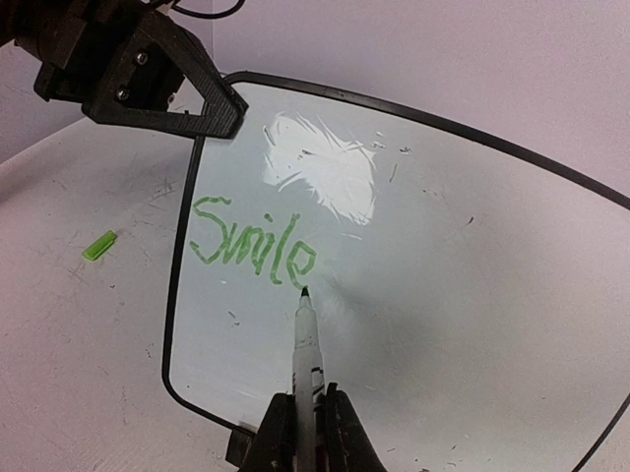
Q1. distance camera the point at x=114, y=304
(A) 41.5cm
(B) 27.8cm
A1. (B) 27.8cm

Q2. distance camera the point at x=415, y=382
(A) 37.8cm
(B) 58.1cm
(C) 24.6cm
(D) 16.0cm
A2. (D) 16.0cm

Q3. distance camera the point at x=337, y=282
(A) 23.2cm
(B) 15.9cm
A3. (B) 15.9cm

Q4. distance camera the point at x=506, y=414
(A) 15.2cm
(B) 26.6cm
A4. (A) 15.2cm

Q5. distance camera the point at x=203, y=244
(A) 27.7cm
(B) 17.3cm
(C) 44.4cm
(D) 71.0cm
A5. (B) 17.3cm

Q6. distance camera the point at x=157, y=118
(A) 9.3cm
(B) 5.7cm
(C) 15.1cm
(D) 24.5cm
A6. (C) 15.1cm

